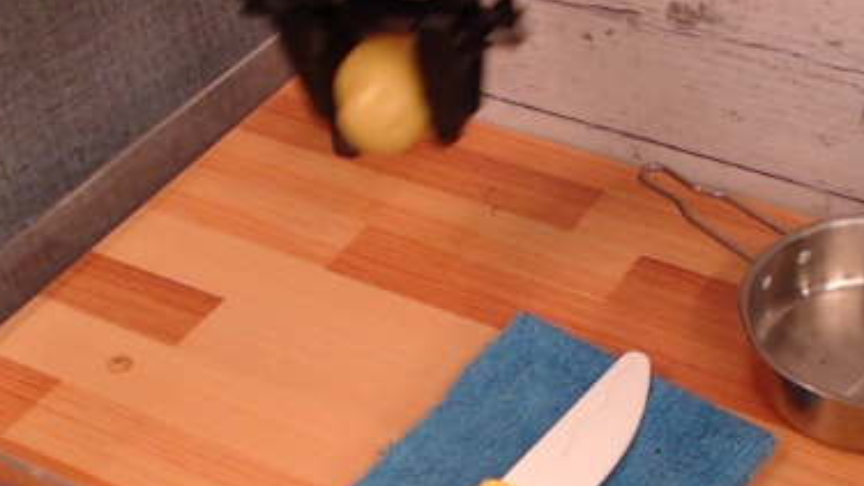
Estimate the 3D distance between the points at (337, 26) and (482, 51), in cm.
5.1
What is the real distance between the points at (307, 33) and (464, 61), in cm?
5.5
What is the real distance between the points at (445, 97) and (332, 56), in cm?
4.6
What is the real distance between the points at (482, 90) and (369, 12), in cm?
4.9
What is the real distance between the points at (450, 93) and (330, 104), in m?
0.050
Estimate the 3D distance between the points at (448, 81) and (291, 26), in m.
0.056
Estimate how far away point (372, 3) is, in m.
0.465
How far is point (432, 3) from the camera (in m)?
0.463
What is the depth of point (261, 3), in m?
0.479
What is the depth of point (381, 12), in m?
0.466
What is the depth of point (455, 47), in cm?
45.5
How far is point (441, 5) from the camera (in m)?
0.455
